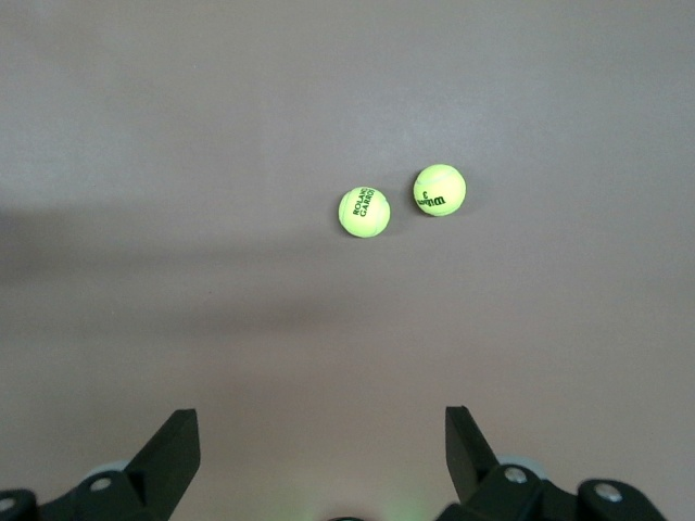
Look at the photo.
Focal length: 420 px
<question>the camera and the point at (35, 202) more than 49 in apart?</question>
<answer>No</answer>
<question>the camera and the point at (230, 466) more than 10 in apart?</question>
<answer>Yes</answer>
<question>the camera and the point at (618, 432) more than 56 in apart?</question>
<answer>No</answer>
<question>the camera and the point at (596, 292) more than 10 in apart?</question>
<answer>Yes</answer>
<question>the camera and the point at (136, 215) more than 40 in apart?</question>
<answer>No</answer>
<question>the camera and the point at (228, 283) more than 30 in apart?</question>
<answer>No</answer>
